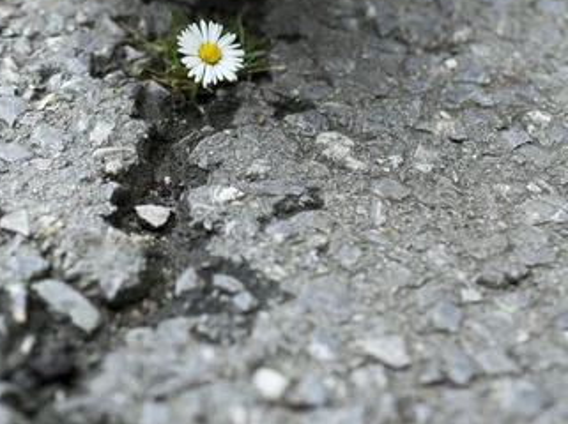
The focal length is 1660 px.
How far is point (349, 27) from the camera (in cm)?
51.6
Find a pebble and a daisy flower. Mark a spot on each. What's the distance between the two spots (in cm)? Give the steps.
Pebble: pixel (68, 302), depth ≈ 41.7 cm
Daisy flower: pixel (209, 53), depth ≈ 48.5 cm
Offset in the image plane ≈ 7.2 cm
Depth offset = 48.5 - 41.7 = 6.8 cm
Straight-line distance = √(offset in the image plane² + depth offset²) = √(7.2² + 6.8²) = 9.9 cm
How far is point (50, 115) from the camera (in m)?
0.470
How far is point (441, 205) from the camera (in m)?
0.454
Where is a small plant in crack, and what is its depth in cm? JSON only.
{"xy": [199, 55], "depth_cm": 48.5}
